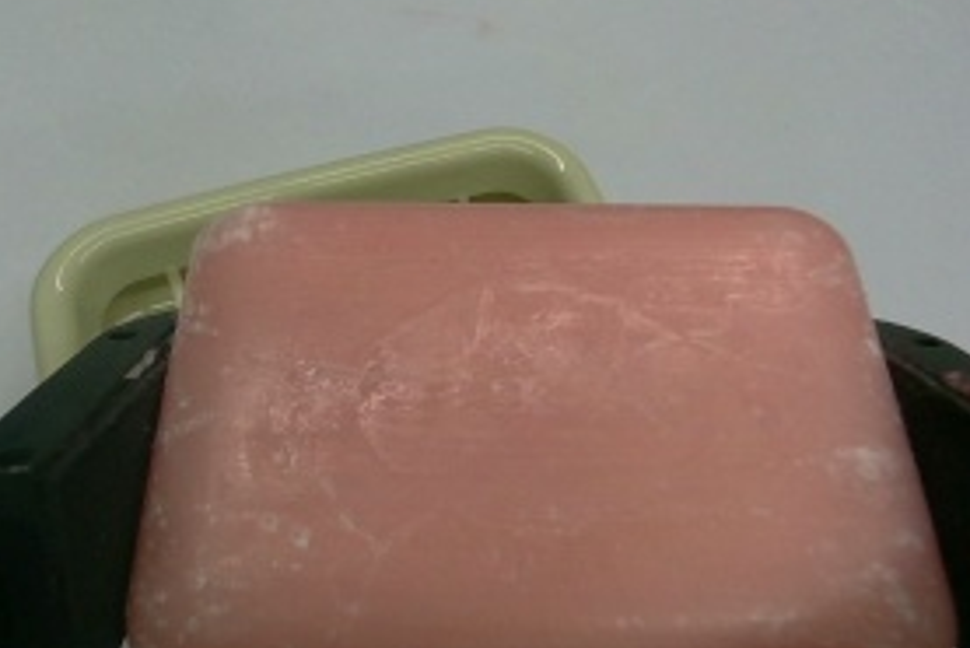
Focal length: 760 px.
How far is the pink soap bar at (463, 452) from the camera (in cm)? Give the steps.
Physical span: about 7.2 cm
Edge pixels: (157, 449), (910, 457)
Apparent span = sqrt((910 - 157)^2 + (457 - 449)^2) = 753 px
Depth = focal length * physical span / apparent span = 760 * 7.2 / 753 = 7.3 cm
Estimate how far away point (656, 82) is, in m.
0.23
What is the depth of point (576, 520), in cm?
6.8
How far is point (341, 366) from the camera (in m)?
0.07
